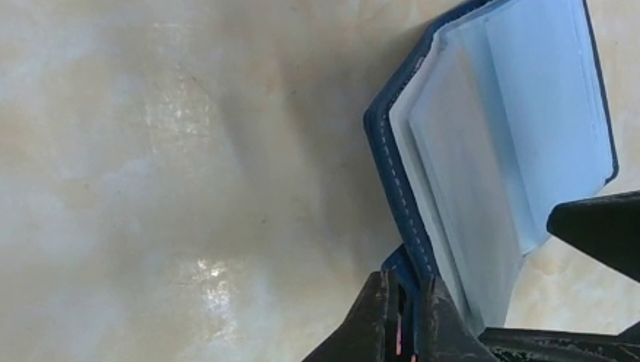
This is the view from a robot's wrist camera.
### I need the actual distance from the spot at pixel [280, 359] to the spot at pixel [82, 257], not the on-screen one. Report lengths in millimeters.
about 67 millimeters

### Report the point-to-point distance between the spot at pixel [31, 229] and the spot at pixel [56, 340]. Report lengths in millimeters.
about 28 millimeters

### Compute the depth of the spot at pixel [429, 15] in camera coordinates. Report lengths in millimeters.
about 208 millimeters

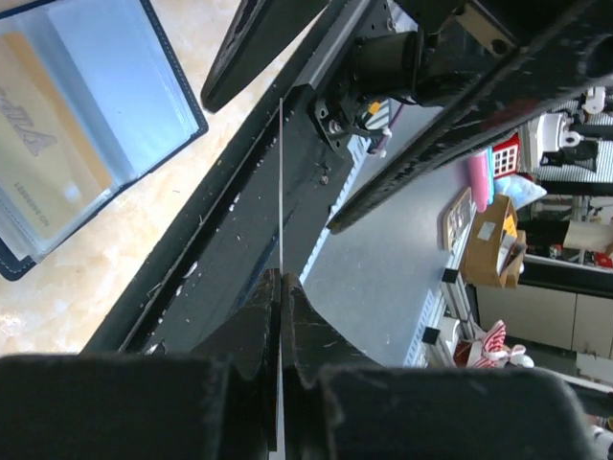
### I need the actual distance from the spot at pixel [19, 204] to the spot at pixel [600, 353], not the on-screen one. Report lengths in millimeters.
about 4764 millimeters

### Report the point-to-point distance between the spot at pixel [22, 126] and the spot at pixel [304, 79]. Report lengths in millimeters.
about 253 millimeters

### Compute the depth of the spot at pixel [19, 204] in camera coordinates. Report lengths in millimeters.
about 183 millimeters

